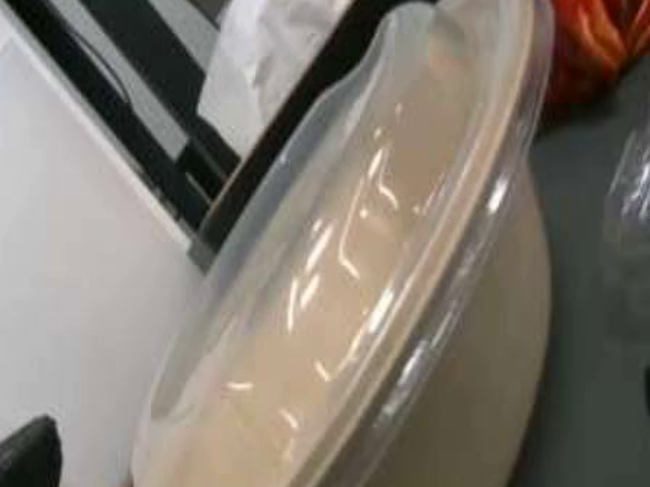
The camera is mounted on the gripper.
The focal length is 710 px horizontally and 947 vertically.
### Is pixel (6,216) further away from the camera than pixel (643,26)? Answer yes or no.
Yes.

### From where this photo was taken, how far away is pixel (599,408)?
~18.9 centimetres.

### Which one's nearer, pixel (39,110) or pixel (568,142)?
Pixel (568,142).

